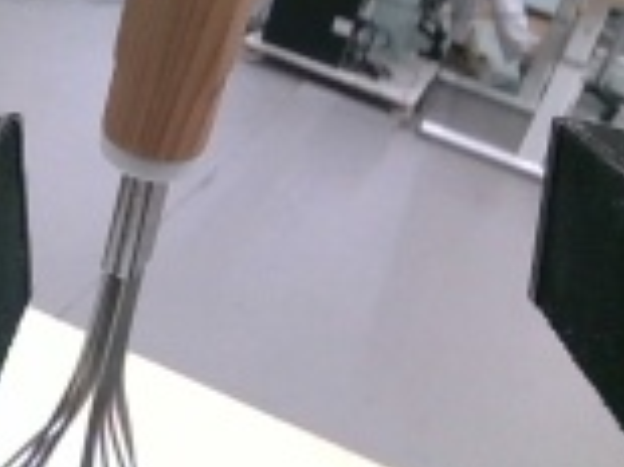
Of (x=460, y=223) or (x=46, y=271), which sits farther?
(x=460, y=223)

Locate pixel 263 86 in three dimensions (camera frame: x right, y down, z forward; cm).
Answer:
(-16.7, -49.1, 289.0)

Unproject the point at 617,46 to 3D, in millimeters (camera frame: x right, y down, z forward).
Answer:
(1397, -875, 4169)

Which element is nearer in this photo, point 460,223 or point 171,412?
point 171,412

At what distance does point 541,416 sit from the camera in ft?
5.93

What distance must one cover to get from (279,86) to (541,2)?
1.46 metres

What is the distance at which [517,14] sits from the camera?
3653 mm

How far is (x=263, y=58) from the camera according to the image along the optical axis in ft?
10.09

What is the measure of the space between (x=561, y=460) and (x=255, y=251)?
733mm

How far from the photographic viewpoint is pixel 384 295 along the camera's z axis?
1.98 m

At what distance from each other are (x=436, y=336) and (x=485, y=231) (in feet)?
2.00

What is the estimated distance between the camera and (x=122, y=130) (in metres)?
0.12

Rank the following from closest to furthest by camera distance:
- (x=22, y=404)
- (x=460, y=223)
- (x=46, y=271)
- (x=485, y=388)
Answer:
(x=22, y=404) → (x=46, y=271) → (x=485, y=388) → (x=460, y=223)

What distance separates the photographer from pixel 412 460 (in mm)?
1556

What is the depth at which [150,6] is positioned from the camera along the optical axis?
0.380 ft

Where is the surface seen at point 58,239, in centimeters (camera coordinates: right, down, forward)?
(-52.2, 1.3, 175.6)

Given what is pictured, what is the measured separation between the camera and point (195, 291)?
176.2cm

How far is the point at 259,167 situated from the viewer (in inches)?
91.98

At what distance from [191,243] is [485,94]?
1935 mm

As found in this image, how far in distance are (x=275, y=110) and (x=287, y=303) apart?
1.04 meters

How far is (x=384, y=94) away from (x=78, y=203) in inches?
55.94

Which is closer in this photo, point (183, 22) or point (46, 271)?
point (183, 22)

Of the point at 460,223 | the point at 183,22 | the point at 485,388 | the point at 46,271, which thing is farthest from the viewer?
the point at 460,223
